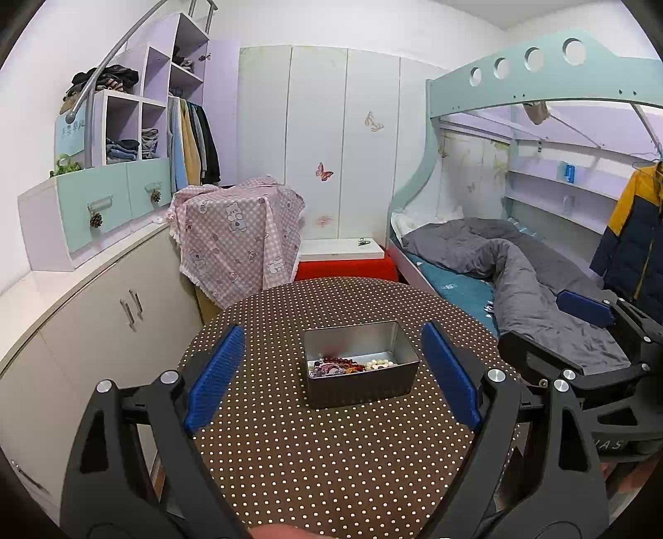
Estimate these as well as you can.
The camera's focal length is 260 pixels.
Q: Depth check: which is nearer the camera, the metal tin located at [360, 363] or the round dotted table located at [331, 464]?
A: Looks like the round dotted table.
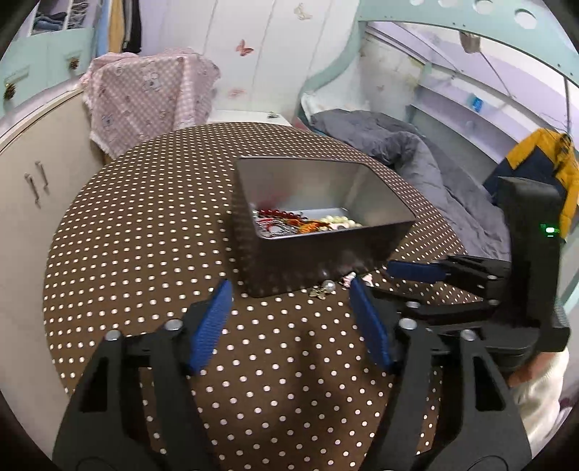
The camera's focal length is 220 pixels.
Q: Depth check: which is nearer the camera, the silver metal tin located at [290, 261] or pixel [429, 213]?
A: Looks like the silver metal tin located at [290, 261].
